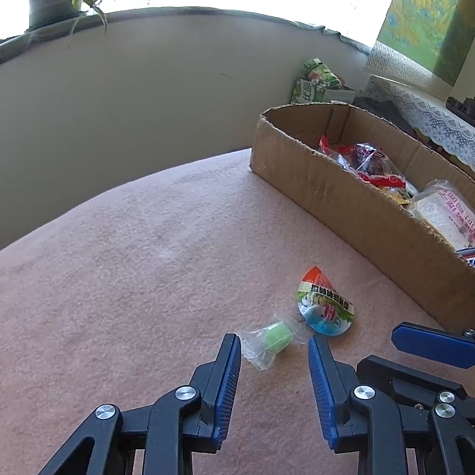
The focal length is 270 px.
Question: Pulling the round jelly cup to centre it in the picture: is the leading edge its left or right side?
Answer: left

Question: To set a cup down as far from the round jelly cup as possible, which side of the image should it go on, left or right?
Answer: left

